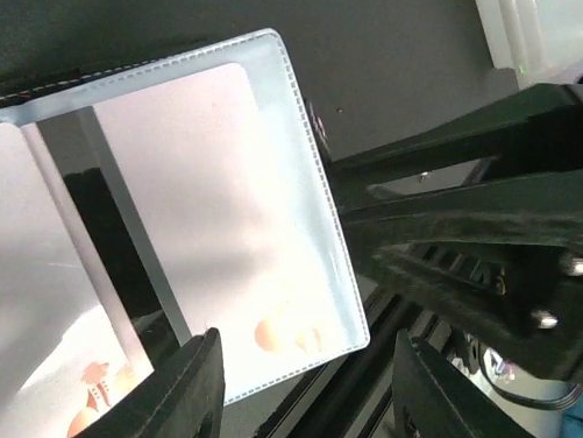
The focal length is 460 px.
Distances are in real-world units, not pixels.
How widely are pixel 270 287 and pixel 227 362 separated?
1.00 inches

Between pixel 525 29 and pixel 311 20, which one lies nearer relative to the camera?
pixel 311 20

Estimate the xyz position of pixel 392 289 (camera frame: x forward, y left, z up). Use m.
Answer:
(0.134, -0.030, -0.021)

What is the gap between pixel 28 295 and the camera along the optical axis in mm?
100

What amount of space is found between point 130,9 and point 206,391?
0.348 ft

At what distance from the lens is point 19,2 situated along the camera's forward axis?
4.22 inches

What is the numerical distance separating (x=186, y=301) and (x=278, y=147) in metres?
0.051

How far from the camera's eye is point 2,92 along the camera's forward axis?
105 mm

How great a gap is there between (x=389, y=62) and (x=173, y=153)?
163mm

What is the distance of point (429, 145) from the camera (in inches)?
5.56

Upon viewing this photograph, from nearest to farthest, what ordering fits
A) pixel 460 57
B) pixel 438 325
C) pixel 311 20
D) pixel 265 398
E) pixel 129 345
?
pixel 129 345, pixel 265 398, pixel 311 20, pixel 438 325, pixel 460 57

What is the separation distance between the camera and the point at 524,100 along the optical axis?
0.462ft

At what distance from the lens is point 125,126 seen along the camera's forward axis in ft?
0.385

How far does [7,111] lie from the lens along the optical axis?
9.8cm

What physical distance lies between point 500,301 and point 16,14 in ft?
0.491

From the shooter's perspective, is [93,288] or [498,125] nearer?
[93,288]

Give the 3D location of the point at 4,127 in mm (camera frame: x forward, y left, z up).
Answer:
(97, 61, 19)

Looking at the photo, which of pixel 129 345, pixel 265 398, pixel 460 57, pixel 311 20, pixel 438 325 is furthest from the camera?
pixel 460 57

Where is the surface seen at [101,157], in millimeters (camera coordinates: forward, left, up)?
(113, 46, 15)

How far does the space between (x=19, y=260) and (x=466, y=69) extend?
0.334m

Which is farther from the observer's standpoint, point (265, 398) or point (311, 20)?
point (311, 20)

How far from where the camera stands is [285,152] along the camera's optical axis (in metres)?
0.132

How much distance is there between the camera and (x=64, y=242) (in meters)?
0.106
